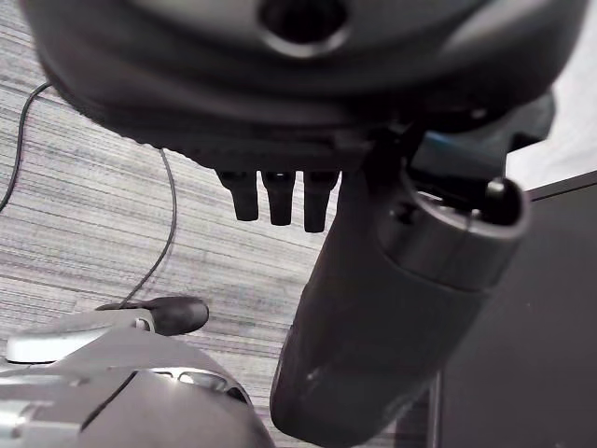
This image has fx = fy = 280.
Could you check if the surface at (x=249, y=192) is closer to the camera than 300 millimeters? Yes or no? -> Yes.
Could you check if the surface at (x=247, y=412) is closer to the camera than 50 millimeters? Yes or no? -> No.
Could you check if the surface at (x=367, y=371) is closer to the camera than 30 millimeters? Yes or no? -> No.
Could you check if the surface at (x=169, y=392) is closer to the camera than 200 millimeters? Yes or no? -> Yes.
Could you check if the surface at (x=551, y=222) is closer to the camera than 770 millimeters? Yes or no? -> Yes.
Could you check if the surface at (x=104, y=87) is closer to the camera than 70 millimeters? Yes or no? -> Yes.
